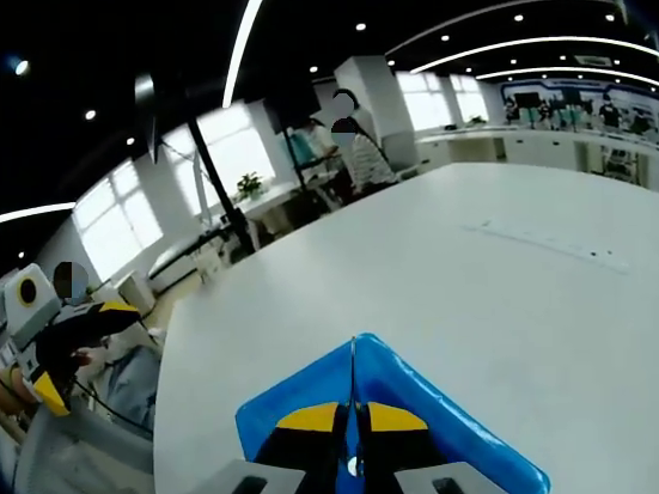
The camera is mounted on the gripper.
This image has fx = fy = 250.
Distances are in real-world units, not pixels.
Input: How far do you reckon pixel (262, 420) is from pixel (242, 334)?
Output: They're about 20.8 centimeters apart.
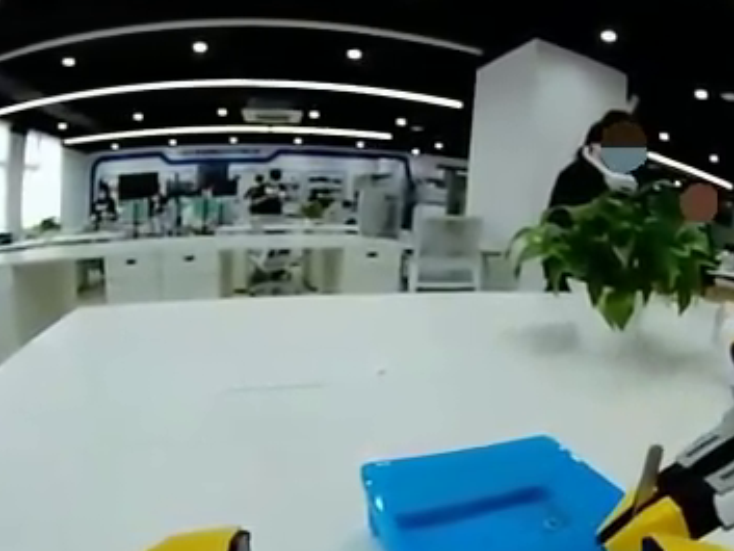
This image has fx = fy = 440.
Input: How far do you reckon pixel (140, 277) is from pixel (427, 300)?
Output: They're about 206.8 centimeters apart.
